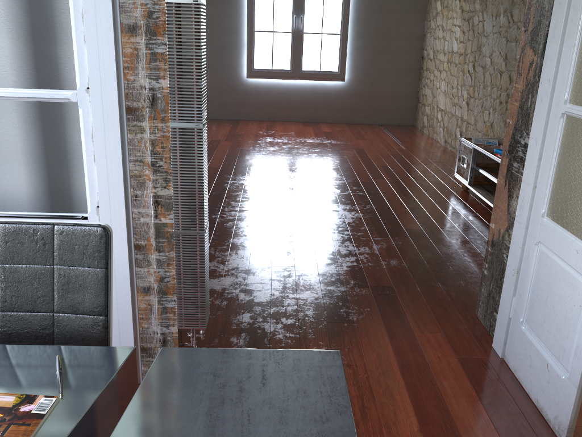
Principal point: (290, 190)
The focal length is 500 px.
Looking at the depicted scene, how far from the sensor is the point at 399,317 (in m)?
2.63

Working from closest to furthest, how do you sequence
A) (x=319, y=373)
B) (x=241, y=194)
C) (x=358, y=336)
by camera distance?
(x=319, y=373) < (x=358, y=336) < (x=241, y=194)

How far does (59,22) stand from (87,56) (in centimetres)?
45

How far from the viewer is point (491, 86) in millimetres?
5446

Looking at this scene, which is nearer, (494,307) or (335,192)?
(494,307)

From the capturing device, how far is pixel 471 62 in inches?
236

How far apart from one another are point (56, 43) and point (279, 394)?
5.41 feet

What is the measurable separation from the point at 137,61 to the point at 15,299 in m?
0.84

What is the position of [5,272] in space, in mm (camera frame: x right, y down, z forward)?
(-725, 208, 1280)

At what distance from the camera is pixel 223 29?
311 inches

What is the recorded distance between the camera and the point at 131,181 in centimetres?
181

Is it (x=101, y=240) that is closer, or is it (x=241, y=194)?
(x=101, y=240)

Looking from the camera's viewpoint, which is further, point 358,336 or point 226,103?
point 226,103

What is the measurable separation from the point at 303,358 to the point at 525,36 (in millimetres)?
1800

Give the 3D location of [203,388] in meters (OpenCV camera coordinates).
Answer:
(-0.19, 0.43, 1.09)

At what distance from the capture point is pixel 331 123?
8.33 meters

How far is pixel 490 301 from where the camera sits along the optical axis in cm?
251

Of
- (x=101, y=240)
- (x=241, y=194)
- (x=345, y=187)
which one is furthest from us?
(x=345, y=187)

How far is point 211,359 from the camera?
1.19 meters

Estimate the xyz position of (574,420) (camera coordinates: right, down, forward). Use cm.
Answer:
(103, 83, 182)

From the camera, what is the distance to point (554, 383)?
1.90m

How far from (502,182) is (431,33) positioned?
18.9 ft

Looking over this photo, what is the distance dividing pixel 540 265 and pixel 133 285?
1.63 metres
